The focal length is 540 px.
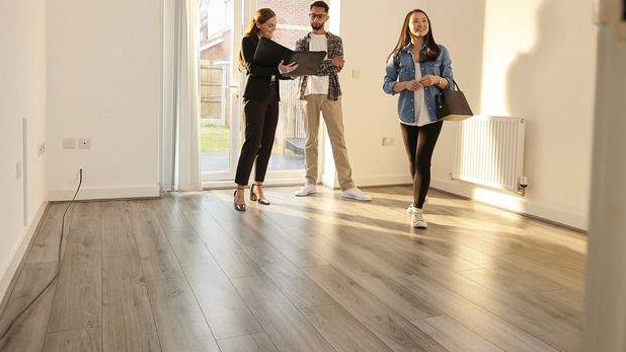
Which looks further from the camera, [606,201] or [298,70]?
[298,70]

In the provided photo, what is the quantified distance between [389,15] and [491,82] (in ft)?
4.37

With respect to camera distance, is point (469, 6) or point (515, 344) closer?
point (515, 344)

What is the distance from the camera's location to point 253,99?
12.9ft

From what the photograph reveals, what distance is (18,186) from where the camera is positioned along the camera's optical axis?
2754 mm

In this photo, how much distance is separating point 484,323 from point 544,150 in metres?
2.40

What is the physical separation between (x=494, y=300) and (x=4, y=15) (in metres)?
2.44

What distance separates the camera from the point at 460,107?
3437mm

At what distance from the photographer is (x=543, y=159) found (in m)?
4.09

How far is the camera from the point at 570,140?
12.7 ft

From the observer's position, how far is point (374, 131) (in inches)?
215

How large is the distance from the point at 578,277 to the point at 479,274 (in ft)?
1.59

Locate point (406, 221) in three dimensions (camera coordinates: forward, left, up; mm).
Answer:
(3858, -665, -323)

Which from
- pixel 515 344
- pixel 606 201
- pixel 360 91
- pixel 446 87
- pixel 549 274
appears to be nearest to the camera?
pixel 606 201

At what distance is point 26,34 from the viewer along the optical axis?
3.00 metres

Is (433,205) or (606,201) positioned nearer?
(606,201)

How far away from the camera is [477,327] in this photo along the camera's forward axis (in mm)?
2032

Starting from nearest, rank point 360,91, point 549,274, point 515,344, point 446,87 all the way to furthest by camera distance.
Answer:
point 515,344
point 549,274
point 446,87
point 360,91

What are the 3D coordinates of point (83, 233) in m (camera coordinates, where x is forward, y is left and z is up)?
(3.25, 1.39, -0.35)

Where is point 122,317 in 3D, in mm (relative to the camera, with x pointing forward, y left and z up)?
(2021, 716, -528)

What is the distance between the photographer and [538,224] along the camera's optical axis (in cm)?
392

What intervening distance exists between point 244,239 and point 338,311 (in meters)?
1.20

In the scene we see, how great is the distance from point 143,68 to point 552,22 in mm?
3158
